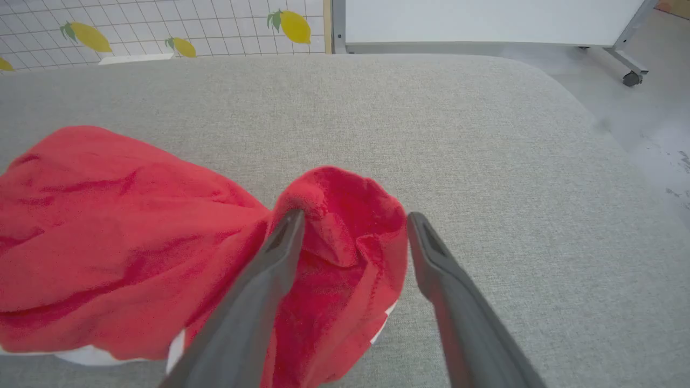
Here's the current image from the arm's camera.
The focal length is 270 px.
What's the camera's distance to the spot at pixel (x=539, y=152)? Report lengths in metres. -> Approximately 0.239m
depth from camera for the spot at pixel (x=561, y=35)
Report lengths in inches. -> Approximately 38.2in
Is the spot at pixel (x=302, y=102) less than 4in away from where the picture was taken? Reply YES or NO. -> NO
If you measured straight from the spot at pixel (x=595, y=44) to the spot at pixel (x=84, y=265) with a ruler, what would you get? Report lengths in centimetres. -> Approximately 155.8cm
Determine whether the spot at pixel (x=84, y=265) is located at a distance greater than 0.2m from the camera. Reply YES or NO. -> NO
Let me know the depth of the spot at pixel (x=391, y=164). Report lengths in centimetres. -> Approximately 22.0cm
